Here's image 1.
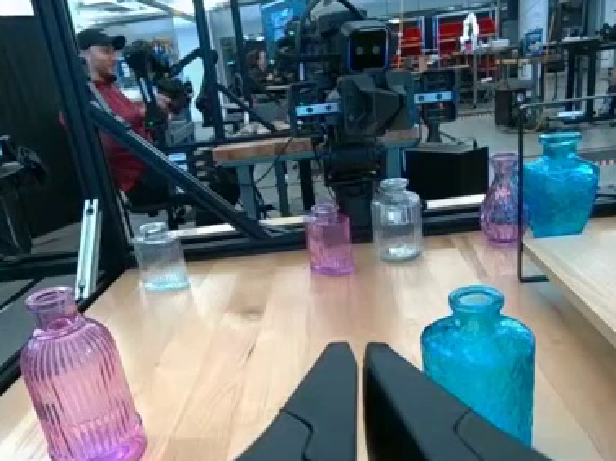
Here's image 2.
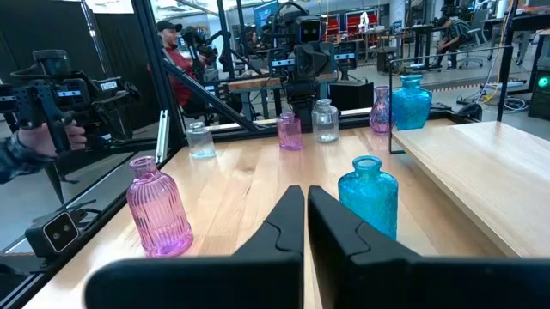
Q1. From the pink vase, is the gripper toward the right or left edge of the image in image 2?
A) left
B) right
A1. B

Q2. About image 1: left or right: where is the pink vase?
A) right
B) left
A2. B

